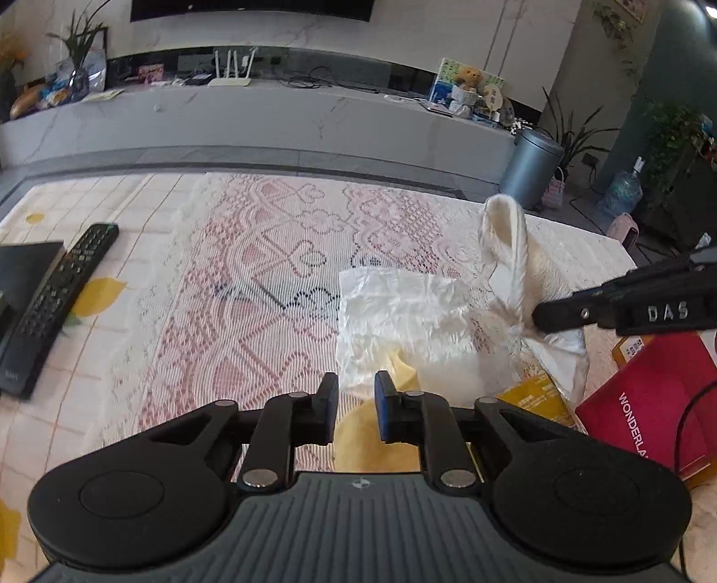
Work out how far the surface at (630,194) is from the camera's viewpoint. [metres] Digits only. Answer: 1.80
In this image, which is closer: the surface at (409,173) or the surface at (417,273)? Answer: surface at (417,273)
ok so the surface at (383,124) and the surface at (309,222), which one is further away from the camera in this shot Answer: surface at (383,124)
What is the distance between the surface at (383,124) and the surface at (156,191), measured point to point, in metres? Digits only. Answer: 1.32
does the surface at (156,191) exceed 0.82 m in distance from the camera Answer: No.
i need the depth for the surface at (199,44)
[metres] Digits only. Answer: 1.22
